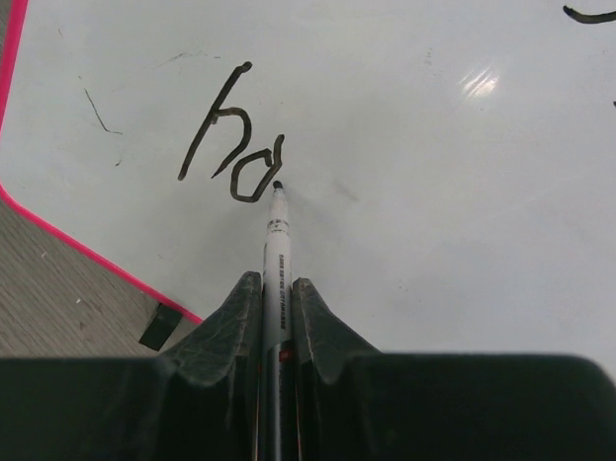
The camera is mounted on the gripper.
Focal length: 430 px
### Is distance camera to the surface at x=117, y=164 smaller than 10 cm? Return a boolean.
False

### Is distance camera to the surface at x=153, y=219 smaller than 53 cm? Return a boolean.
True

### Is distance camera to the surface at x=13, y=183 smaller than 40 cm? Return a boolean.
True

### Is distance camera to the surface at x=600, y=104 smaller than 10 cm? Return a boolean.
False

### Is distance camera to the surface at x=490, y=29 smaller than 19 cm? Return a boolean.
True

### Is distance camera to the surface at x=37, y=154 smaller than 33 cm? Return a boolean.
True

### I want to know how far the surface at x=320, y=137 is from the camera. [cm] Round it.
18

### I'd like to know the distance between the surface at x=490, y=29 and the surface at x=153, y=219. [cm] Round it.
17

